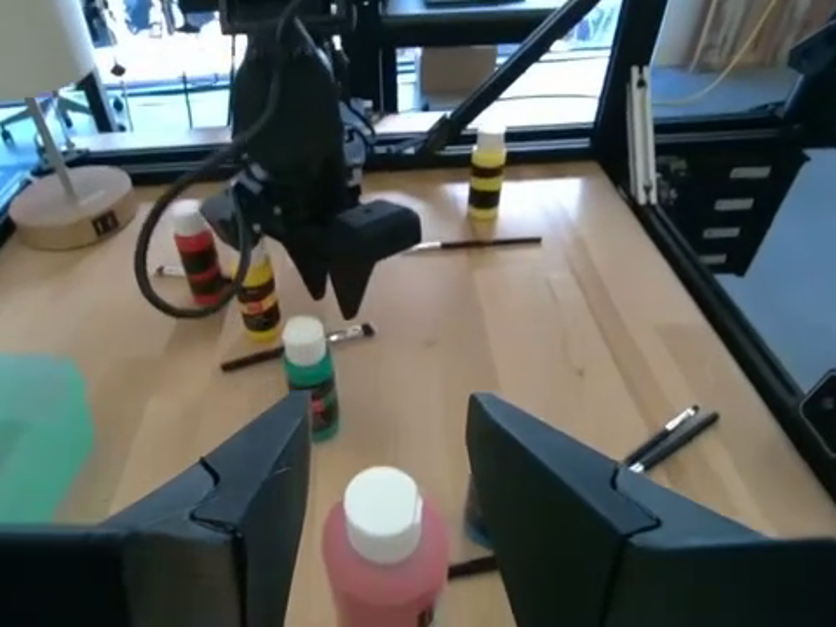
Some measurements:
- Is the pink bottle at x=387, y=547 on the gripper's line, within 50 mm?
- No
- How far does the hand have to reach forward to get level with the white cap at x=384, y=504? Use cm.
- Roughly 6.6 cm ahead of the tips.
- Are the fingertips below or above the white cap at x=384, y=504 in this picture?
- The fingertips appear above the white cap at x=384, y=504 in the picture.
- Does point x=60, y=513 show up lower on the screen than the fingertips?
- Yes.
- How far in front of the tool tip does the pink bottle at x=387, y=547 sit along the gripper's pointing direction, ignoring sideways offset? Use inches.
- The pink bottle at x=387, y=547: 2.3 in.
